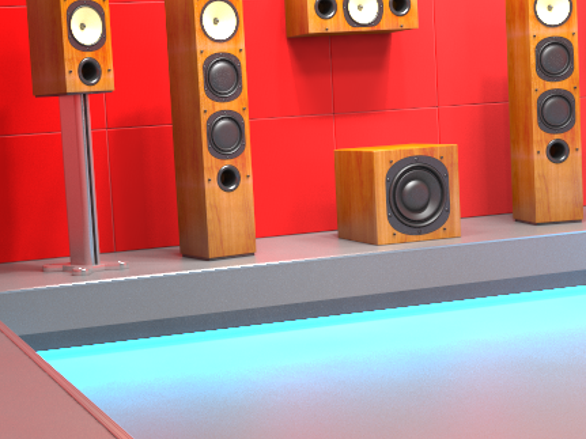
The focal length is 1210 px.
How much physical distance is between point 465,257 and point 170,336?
114 cm

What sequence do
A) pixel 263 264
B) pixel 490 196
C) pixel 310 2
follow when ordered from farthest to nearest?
pixel 490 196 > pixel 310 2 > pixel 263 264

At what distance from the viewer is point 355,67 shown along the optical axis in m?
5.21

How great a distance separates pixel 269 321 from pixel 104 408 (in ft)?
4.18

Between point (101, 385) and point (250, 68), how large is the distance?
73.6 inches

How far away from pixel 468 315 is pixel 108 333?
1.31m

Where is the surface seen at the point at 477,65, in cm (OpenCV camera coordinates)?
(81, -68, 545)

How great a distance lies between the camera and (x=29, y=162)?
4682 mm

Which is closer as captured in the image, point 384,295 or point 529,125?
point 384,295

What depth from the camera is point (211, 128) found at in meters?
4.38

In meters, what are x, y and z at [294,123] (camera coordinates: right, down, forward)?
(0.00, -0.41, 5.12)

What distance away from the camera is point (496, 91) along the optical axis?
18.0 ft

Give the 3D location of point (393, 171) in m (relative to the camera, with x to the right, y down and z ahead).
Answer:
(0.38, -0.18, 4.63)

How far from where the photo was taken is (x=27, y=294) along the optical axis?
392cm

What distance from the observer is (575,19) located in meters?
4.98

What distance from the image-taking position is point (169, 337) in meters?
4.30

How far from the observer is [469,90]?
5439 mm

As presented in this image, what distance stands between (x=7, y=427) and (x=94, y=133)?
272 cm

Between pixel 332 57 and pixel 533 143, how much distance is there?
90 centimetres

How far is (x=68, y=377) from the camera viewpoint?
3.72m

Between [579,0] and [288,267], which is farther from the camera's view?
[579,0]

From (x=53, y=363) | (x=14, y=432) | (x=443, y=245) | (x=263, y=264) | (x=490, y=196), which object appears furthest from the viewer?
(x=490, y=196)

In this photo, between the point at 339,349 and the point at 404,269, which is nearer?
the point at 339,349
